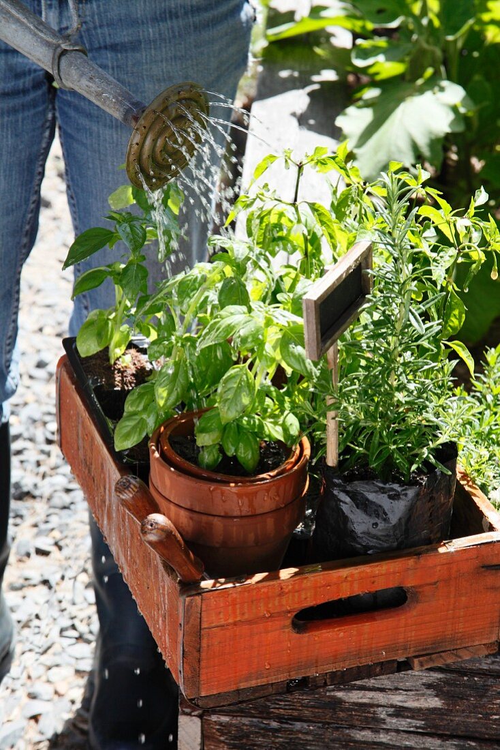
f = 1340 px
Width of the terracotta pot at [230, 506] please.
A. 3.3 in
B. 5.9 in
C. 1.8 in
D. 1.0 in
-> B
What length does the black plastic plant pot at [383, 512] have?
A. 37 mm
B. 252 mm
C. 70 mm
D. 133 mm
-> D
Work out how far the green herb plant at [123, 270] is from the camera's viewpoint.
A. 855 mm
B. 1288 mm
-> B
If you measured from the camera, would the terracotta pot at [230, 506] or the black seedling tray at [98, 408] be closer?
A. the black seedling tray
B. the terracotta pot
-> B
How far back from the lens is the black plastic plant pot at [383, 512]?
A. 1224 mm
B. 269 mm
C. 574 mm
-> A
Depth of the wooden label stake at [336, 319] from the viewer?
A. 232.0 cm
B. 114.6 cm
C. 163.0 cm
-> B
